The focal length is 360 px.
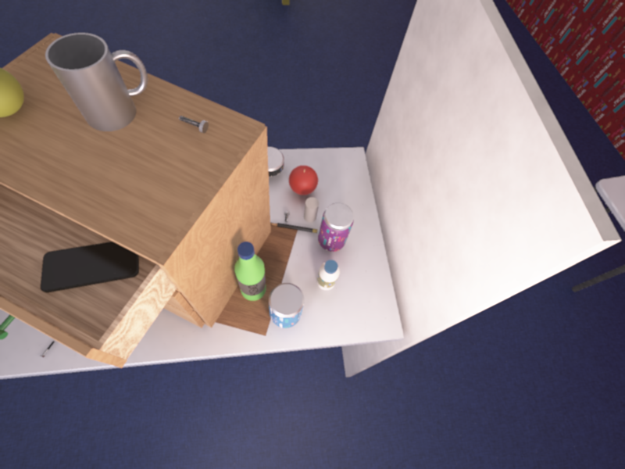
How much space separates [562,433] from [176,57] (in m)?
3.12

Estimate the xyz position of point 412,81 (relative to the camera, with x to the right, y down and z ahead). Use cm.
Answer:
(21.1, -32.4, 75.6)

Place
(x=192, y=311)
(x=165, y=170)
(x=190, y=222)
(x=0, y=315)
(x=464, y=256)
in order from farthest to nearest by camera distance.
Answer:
1. (x=0, y=315)
2. (x=192, y=311)
3. (x=464, y=256)
4. (x=165, y=170)
5. (x=190, y=222)

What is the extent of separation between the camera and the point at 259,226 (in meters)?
0.81

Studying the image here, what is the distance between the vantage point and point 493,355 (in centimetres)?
175.3

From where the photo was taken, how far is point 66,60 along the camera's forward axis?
1.647 feet

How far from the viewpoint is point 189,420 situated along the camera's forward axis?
4.975 feet

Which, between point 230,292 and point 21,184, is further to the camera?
point 230,292

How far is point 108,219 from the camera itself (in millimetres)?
489

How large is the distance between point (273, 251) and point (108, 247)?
0.40m

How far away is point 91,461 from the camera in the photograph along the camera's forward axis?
1424 mm

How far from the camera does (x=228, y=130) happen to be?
1.893 feet

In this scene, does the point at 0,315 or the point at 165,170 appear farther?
the point at 0,315

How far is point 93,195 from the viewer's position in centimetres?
50.4

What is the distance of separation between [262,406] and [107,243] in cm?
122.9

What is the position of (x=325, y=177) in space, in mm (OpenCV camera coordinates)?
(37, -164, 1021)

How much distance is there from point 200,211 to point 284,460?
1.38m
